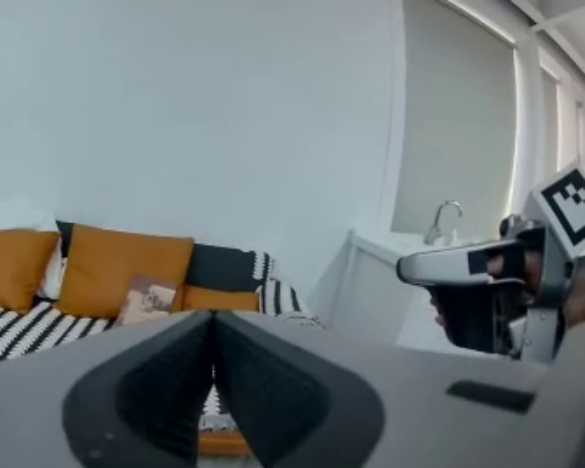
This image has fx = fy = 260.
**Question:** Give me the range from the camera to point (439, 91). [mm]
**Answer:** 1536 millimetres.

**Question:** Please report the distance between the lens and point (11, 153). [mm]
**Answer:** 739 millimetres.

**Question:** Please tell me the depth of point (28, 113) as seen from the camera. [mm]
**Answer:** 729 millimetres.

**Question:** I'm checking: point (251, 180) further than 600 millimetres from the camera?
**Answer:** Yes.

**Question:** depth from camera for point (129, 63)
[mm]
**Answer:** 861 millimetres.

